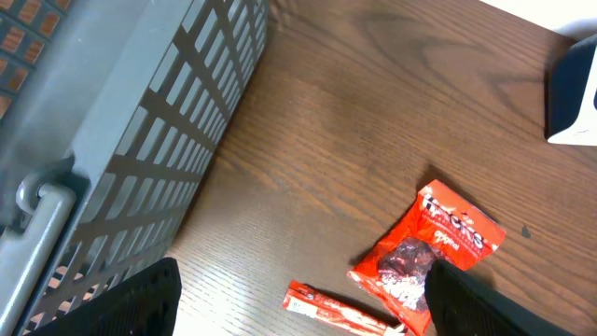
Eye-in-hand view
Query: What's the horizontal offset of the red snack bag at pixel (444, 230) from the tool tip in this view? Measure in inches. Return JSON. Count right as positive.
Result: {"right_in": 7}
